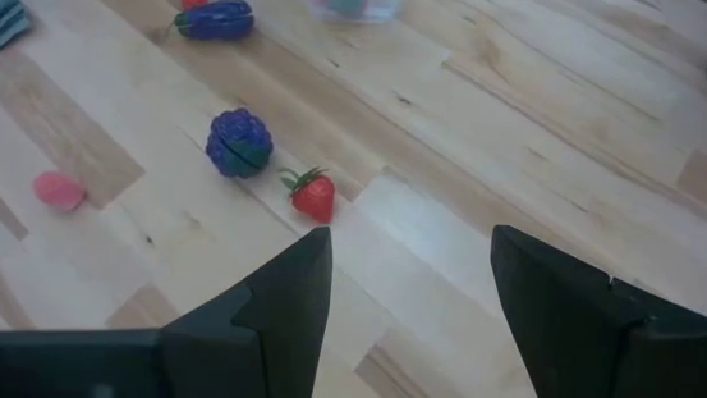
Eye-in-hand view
Lining my fingers up with the pink ball seen at column 58, row 191 takes a sideways move of twenty-five centimetres left.
I need to move sideways to line up with the strawberry seen at column 311, row 187, and the move is six centimetres left.
For the fingertips to be even with the strawberry seen at column 311, row 187, the arm must advance eighteen centimetres.
